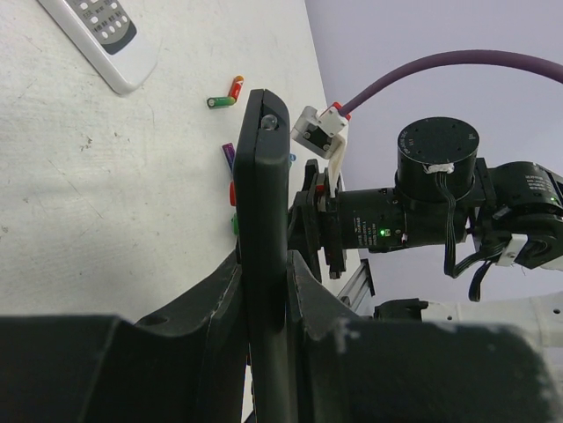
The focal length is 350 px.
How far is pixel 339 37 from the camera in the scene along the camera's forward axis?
30.59 inches

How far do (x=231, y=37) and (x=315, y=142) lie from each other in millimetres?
234

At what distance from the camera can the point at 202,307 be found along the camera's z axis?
0.084 metres

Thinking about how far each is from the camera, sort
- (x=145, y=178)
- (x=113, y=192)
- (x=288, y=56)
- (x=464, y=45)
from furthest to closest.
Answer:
1. (x=464, y=45)
2. (x=288, y=56)
3. (x=145, y=178)
4. (x=113, y=192)

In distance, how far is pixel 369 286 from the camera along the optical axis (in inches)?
33.07

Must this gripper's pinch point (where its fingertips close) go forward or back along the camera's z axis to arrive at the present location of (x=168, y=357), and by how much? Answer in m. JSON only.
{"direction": "back", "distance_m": 0.113}

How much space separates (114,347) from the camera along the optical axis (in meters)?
0.033

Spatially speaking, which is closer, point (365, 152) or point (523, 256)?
point (523, 256)

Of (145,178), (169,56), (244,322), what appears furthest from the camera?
(169,56)

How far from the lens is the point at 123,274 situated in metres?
0.236

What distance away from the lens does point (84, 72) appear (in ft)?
0.769

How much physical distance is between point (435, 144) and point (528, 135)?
563mm

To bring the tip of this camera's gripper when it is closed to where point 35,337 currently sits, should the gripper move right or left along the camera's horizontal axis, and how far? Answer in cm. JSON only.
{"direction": "left", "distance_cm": 1.9}

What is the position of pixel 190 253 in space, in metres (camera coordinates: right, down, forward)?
(-0.077, 0.033, 0.299)

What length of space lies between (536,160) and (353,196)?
55.6 cm

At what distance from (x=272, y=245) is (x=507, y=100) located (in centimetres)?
75.8

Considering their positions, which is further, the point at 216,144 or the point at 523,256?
the point at 216,144

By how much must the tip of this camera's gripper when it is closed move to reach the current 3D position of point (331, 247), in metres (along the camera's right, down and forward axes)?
(0.052, 0.012, 0.165)

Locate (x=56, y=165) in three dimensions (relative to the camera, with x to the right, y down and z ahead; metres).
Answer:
(-0.135, -0.030, 0.207)

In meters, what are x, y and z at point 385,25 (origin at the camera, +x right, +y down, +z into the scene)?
(0.227, -0.406, 0.735)

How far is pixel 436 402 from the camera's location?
0.097ft

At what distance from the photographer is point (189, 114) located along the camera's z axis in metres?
0.330

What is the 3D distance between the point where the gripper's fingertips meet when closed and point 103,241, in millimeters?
135

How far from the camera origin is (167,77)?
31.0 cm

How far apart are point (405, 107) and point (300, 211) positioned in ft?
1.851

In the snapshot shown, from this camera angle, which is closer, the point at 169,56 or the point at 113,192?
the point at 113,192

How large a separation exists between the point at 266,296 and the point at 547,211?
0.274m
